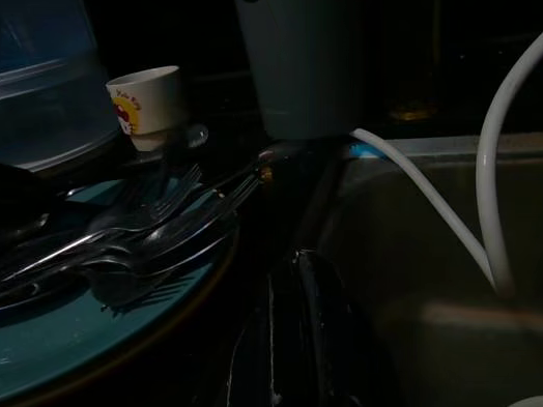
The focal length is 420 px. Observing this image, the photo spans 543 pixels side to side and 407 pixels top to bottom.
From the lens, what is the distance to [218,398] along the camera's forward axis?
176 mm

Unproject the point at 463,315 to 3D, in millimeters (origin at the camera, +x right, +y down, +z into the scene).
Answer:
(199, 116, 430)

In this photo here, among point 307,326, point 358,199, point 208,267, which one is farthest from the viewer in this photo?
point 358,199

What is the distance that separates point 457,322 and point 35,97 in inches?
19.93

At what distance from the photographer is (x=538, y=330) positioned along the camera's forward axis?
40.8 centimetres

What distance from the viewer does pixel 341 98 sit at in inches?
15.59

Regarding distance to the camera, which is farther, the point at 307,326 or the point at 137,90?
the point at 137,90

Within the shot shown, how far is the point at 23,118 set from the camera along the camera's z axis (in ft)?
1.467

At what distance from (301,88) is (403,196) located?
0.458 ft

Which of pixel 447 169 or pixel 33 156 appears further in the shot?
pixel 33 156

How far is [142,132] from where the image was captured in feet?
1.526

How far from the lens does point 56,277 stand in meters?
0.217

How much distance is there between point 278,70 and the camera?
1.274 ft

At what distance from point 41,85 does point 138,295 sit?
354 millimetres

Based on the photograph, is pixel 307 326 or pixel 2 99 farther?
pixel 2 99

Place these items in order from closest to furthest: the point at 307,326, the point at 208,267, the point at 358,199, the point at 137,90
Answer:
the point at 307,326, the point at 208,267, the point at 358,199, the point at 137,90

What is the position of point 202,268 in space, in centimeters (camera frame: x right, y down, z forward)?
(-3.3, 3.1, 19.8)

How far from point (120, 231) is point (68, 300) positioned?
4.5 cm

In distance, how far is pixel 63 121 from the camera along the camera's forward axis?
1.548 ft

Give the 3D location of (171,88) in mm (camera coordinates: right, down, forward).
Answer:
(-110, -126, 455)

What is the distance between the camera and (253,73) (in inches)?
16.53

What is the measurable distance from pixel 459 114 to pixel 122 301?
1.167ft

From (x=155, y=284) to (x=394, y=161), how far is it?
27.4 cm
